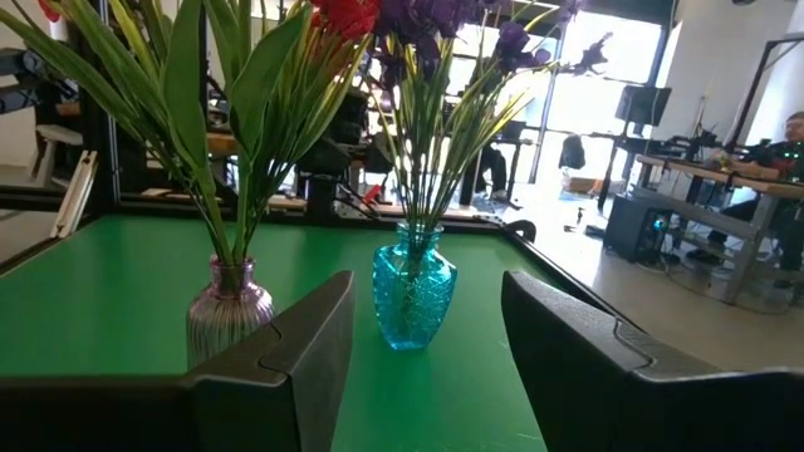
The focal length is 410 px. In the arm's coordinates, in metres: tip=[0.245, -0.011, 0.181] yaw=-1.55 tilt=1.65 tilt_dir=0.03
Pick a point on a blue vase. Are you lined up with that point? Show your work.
Blue vase: pixel (415, 274)
Where the gripper would land if lowered vertically: below the picture
Gap right in the picture ~ 0.016 m
Gap up in the picture ~ 0.257 m
Picture right, in the arm's axes = (cos(yaw), sin(yaw)) = (cos(-1.55), sin(-1.55)) = (0.021, -1.000)
Picture up, in the arm's axes = (-sin(yaw), cos(yaw)) = (1.000, 0.021)
Move = gap right * picture right + gap up * picture up = 0.016 * (0.021, -1.000) + 0.257 * (1.000, 0.021) = (0.257, -0.011) m
Goal = tip + move = (0.245, -0.011) + (0.257, -0.011) = (0.502, -0.022) m
Distance to move = sqrt(0.257**2 + (-0.011)**2) = 0.257 m
Lined up (within 0.02 m)? 0.257 >= 0.02, so no
